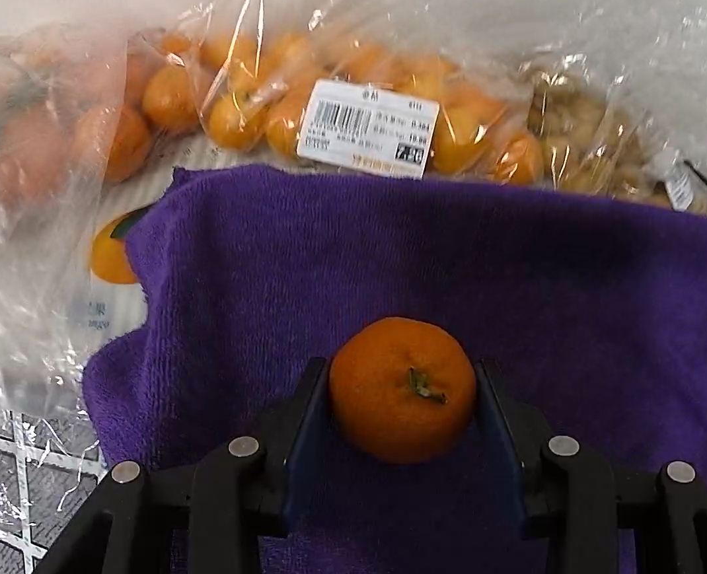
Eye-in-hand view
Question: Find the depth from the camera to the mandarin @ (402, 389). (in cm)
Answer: approximately 9.6 cm

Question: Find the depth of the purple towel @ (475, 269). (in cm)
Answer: approximately 14.6 cm

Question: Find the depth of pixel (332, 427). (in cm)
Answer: approximately 12.3 cm

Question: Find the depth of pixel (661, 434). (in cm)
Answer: approximately 12.6 cm

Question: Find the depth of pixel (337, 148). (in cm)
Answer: approximately 16.7 cm

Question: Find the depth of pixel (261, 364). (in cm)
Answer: approximately 12.6 cm

